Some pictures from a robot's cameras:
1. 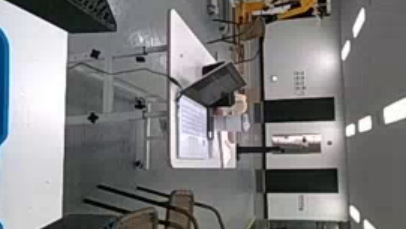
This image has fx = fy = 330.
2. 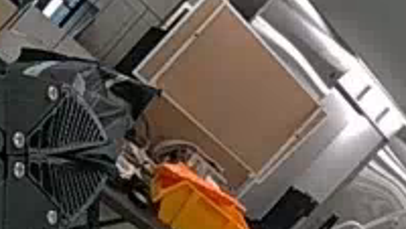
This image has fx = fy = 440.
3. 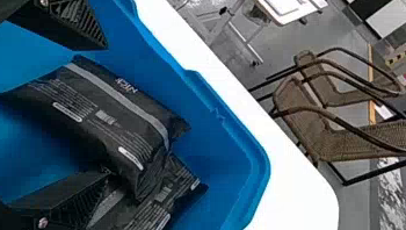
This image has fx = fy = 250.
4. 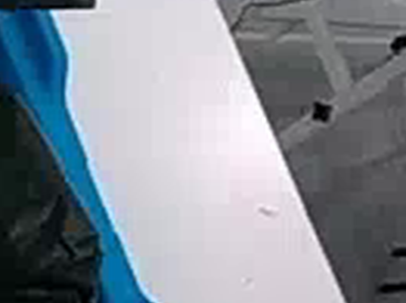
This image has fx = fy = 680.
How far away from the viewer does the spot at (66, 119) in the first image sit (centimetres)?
Depth: 140 cm.
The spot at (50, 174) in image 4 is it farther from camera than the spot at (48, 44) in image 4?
no
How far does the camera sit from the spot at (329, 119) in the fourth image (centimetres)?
122 cm, roughly.
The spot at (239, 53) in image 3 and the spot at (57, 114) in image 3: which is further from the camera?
The farther one is the spot at (239, 53) in image 3.
